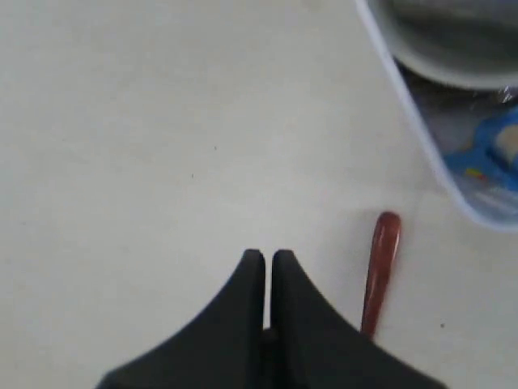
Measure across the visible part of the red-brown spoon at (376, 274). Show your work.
Actual size ≈ 1.3 cm
Edge pixels: (368, 273), (389, 277)
Apparent size = √((389 - 368)² + (277 - 273)²) = 21 px
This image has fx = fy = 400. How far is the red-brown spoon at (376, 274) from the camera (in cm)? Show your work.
Distance = focal length · actual size / apparent size = 400 · 1.3 / 21 = 24.8 cm
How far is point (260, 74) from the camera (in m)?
0.29
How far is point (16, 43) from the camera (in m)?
0.35
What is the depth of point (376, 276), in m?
0.26
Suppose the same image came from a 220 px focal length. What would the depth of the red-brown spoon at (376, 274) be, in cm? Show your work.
Distance = focal length · actual size / apparent size = 220 · 1.3 / 21 = 13.6 cm
